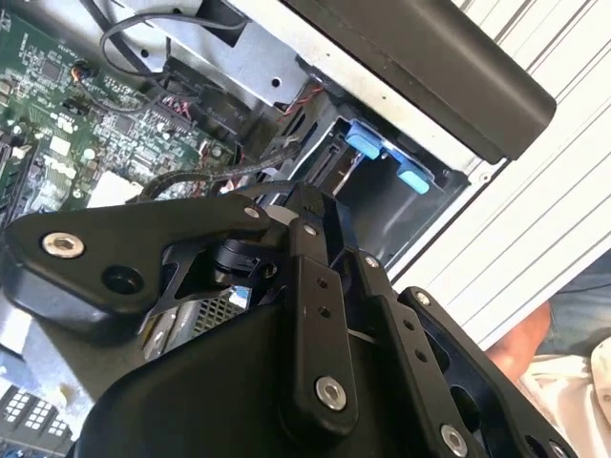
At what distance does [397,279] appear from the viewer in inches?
7.87

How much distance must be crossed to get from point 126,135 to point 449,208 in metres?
0.252

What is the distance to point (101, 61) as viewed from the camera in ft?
0.922

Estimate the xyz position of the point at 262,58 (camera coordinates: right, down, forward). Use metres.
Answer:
(-0.023, -0.093, 0.205)

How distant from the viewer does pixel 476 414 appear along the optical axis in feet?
0.305

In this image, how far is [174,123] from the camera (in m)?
0.295

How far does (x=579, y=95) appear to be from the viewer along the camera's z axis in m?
0.323

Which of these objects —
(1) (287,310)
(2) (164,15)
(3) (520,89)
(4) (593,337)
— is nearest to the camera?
(1) (287,310)

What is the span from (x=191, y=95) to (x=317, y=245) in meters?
0.217

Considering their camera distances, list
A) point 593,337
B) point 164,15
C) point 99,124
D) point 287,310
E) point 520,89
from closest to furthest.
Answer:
point 287,310 → point 520,89 → point 164,15 → point 99,124 → point 593,337

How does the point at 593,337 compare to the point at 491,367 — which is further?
the point at 593,337

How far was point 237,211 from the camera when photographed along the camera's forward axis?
108 mm

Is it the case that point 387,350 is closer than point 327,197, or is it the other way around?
point 387,350

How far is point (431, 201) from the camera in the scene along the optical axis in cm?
19.6

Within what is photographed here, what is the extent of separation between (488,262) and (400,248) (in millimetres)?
254

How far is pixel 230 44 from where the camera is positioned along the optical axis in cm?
20.1

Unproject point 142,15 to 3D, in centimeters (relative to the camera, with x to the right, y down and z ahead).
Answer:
(-8.3, -10.9, 19.1)

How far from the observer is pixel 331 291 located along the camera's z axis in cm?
9.2

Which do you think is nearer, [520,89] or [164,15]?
[520,89]

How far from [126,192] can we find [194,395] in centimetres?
29.6

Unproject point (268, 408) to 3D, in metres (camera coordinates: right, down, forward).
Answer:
(-0.006, 0.031, 0.065)

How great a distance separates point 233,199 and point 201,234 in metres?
0.023

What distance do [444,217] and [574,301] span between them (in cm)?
66.0
